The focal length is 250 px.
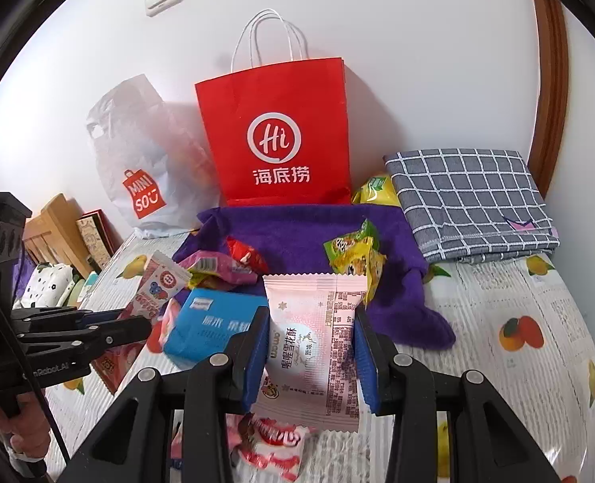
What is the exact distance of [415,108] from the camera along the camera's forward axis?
0.378 meters

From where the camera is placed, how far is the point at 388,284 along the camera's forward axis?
0.294 metres

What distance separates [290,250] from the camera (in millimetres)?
376

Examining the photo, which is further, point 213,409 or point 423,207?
point 423,207

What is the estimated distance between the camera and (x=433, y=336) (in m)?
0.216

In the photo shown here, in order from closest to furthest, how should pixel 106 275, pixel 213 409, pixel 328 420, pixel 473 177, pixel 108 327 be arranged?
1. pixel 213 409
2. pixel 328 420
3. pixel 108 327
4. pixel 473 177
5. pixel 106 275

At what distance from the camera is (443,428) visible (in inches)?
5.80

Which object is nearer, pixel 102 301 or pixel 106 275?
pixel 102 301

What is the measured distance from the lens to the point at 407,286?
0.864ft

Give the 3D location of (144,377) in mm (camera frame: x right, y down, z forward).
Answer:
(-53, 45, 62)

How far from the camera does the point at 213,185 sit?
0.451m

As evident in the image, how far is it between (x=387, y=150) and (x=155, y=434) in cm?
51.0

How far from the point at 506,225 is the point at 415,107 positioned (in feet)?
0.890

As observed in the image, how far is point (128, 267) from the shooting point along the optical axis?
407 mm

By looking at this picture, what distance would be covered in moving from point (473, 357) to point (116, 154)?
0.607 m

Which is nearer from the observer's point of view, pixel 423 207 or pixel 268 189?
pixel 423 207

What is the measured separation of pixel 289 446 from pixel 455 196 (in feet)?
1.408

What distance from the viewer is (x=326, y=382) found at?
0.096m

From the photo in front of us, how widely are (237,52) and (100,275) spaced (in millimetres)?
523

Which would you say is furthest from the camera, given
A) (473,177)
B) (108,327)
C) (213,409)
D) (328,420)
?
(473,177)

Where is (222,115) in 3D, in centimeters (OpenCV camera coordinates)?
(-11.9, -19.7, 33.6)

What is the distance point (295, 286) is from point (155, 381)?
0.262 ft

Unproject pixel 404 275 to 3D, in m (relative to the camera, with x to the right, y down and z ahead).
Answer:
(0.132, 0.041, 0.282)
